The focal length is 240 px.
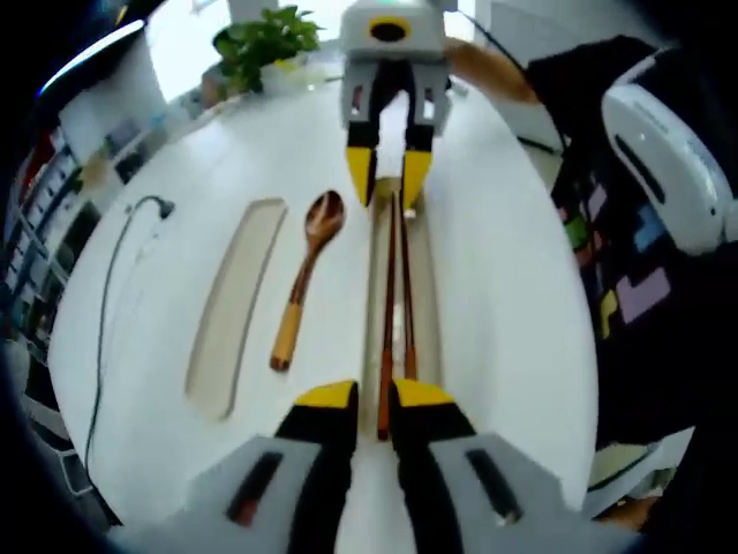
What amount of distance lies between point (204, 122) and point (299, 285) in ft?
3.07

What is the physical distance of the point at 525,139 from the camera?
5.356 feet

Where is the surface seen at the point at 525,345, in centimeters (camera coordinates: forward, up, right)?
(16.4, -5.8, 12.2)

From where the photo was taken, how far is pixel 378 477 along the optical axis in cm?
12.1

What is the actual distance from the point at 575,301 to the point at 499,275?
3.66 inches

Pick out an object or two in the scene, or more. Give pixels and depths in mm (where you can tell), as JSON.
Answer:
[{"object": "narrow beige cutlery case", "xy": [426, 277], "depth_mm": 202}, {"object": "potted plant", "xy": [265, 35]}, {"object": "black cable", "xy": [110, 277]}, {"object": "wooden spoon", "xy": [305, 276], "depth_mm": 205}]

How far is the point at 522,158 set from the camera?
31.8cm

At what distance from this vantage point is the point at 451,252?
0.713 ft

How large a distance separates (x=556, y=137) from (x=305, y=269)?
2.43 metres

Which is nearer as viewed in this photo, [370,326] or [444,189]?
[370,326]

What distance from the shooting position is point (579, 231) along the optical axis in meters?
0.21

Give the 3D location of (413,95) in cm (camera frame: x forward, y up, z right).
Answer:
(14.8, 13.9, 2.9)

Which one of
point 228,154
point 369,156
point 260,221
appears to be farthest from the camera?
point 228,154

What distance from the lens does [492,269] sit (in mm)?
205

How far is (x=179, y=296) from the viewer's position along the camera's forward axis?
206mm

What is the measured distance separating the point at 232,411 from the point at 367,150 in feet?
0.76

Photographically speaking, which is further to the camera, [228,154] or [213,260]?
[228,154]

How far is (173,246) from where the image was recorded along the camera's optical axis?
0.819 feet
